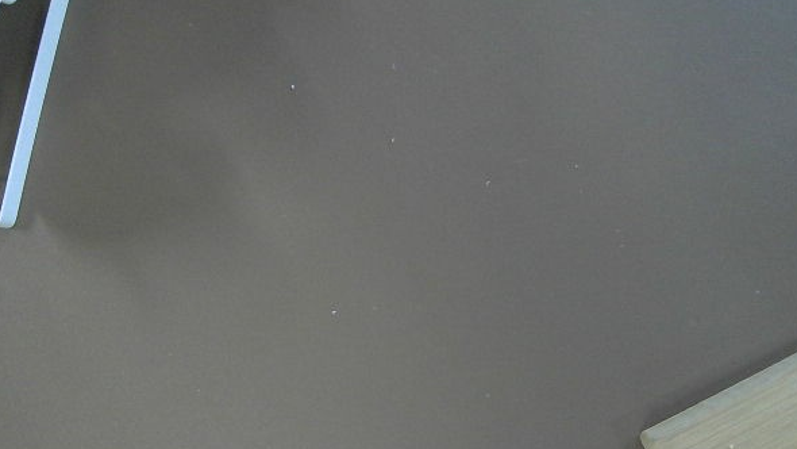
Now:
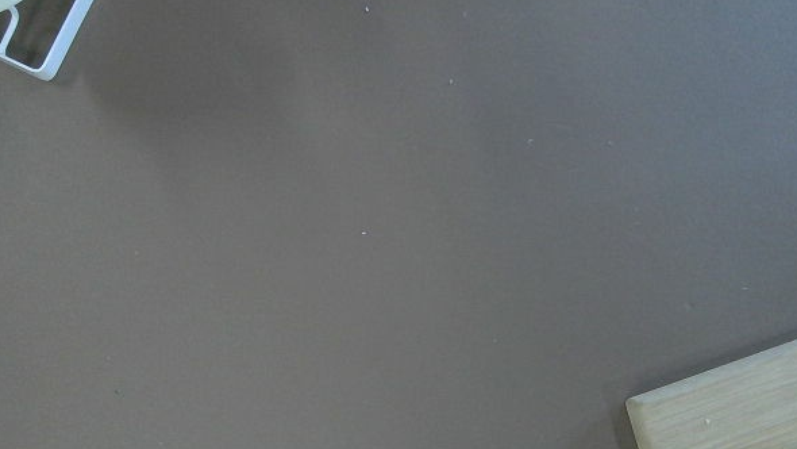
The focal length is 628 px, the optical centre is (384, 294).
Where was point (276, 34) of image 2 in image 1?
[209, 133]
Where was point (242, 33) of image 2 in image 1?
[177, 139]
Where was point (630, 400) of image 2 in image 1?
[643, 435]
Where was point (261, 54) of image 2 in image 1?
[199, 157]
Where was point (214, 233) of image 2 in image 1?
[189, 342]
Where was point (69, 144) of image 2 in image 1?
[41, 284]
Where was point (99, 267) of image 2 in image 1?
[91, 394]
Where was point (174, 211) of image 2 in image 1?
[149, 328]
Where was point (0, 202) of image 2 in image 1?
out of view
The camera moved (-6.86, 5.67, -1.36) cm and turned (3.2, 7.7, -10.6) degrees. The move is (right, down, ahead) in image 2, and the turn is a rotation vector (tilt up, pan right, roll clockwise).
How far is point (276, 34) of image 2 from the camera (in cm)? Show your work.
Match in image 1: (209, 133)
Lens distortion: small
Without the rotation = (209, 133) rotated by (-3.2, -7.7, 10.6) degrees = (149, 125)
Parallax in x = 149 - 276 = -127 px
Pixels from centre = 149 - 384 = -235 px
Depth = (focal length * move right - pixels from centre * move ahead) / parallax = (628 * (-6.86) - (-235) * (-1.36)) / (-127) = (-4308.08 - 319.6) / (-127) = -4627.68 / (-127) = 36.4 cm
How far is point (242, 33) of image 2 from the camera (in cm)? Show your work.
Match in image 1: (177, 139)
Lens distortion: small
Without the rotation = (177, 139) rotated by (-3.2, -7.7, 10.6) degrees = (114, 124)
Parallax in x = 114 - 242 = -128 px
Pixels from centre = 114 - 384 = -270 px
Depth = (focal length * move right - pixels from centre * move ahead) / parallax = (628 * (-6.86) - (-270) * (-1.36)) / (-128) = (-4308.08 - 367.2) / (-128) = -4675.28 / (-128) = 36.5 cm
